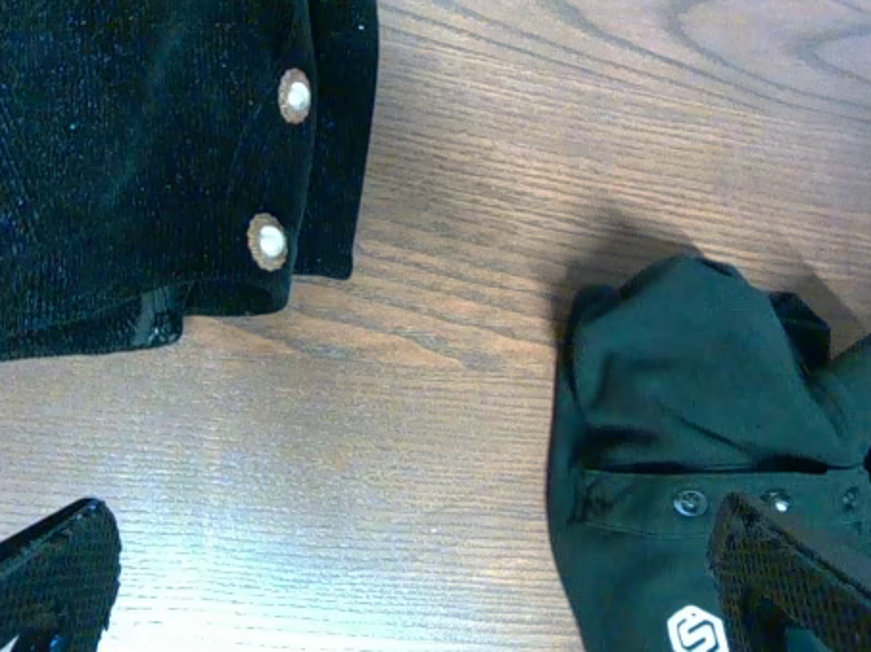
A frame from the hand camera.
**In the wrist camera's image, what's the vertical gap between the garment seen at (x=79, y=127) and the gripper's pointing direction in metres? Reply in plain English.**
In the eye-in-hand camera, the up/down gap between the gripper's aim and the garment seen at (x=79, y=127) is 0.025m up.

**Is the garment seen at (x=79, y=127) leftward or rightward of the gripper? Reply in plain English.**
The garment seen at (x=79, y=127) lies to the gripper's left.

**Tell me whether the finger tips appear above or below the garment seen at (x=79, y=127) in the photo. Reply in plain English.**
The finger tips appear below the garment seen at (x=79, y=127) in the photo.

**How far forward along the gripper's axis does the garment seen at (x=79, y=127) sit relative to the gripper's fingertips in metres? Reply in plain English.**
The approach depth from the fingertips to the garment seen at (x=79, y=127) is about 0.201m.

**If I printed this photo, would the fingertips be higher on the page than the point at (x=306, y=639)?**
Yes.

